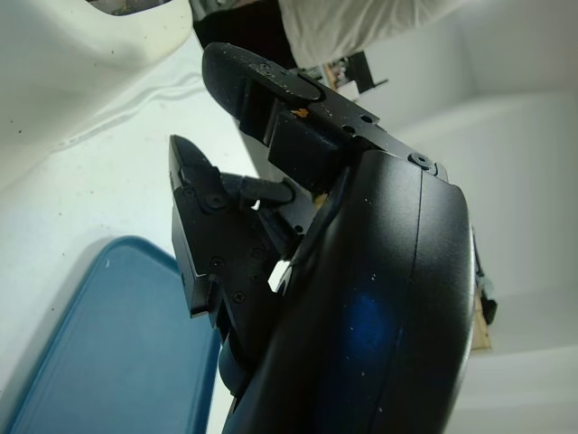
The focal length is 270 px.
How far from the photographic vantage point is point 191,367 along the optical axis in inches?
11.85

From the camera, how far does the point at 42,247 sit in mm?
212

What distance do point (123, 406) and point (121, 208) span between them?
0.590 feet

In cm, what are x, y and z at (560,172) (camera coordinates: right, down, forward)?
(266.6, -37.9, 249.8)

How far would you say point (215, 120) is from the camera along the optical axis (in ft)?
1.571

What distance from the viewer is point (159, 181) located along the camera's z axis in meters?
0.331

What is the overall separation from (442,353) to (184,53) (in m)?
0.535

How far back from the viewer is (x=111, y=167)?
281mm

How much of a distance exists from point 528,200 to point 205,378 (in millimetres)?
3441

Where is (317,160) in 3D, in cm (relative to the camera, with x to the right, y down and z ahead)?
(1.2, -1.6, 8.4)

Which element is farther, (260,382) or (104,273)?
(104,273)

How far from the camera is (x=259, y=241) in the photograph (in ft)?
0.266

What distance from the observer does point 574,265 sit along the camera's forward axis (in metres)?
2.591

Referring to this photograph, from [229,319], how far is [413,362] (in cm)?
4.4

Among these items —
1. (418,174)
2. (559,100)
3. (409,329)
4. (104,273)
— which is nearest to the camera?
(409,329)

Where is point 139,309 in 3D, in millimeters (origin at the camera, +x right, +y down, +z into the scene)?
(-137, 96, 266)

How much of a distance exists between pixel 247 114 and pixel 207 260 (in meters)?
0.052

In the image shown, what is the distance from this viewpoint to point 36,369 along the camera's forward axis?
0.188m

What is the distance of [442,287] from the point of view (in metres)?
0.056

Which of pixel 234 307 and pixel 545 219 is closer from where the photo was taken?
pixel 234 307

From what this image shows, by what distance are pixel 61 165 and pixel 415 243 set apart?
0.954ft

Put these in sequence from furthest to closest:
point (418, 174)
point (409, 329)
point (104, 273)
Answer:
point (104, 273), point (418, 174), point (409, 329)

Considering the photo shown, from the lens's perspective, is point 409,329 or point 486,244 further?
point 486,244
